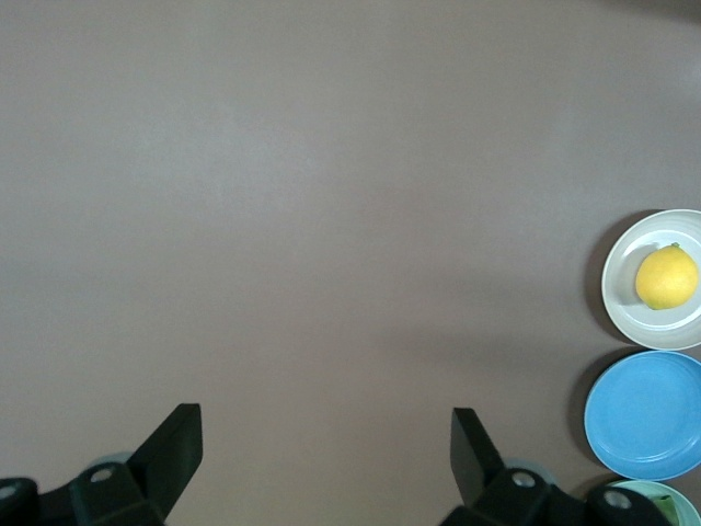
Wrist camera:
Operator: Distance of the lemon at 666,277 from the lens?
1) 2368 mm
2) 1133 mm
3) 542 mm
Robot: 3
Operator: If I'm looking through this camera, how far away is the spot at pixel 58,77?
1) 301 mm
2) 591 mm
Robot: 2
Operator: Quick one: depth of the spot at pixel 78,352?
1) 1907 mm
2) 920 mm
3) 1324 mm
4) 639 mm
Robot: 4
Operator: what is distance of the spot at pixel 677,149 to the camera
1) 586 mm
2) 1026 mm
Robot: 1
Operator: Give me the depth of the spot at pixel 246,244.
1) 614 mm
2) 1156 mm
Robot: 1
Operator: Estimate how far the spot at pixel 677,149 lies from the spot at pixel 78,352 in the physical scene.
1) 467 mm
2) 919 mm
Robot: 2
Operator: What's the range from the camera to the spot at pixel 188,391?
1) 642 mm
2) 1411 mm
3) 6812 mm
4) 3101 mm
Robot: 1
